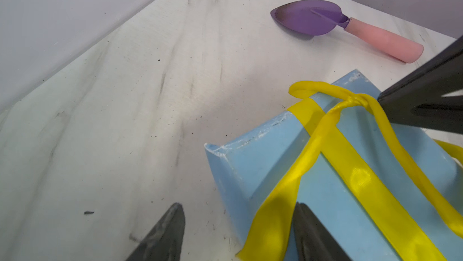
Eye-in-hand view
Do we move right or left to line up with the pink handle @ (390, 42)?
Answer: Aligning the TCP with the pink handle @ (390, 42) requires a shift to the right.
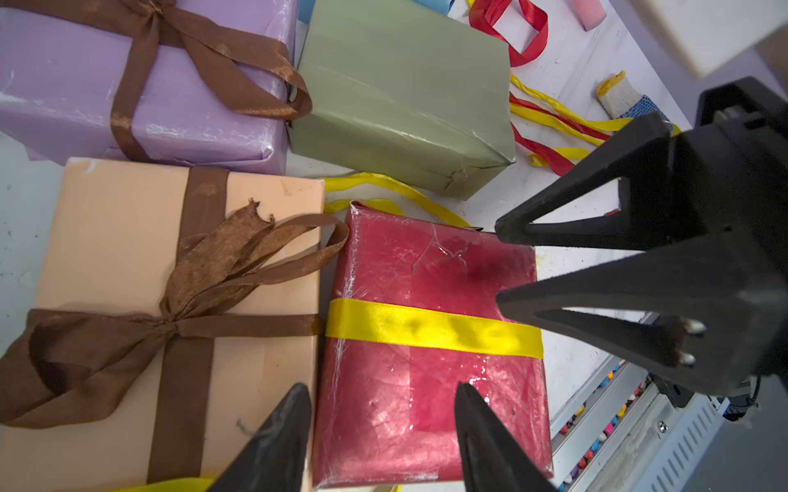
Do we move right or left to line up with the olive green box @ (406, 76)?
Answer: Aligning the TCP with the olive green box @ (406, 76) requires a shift to the right.
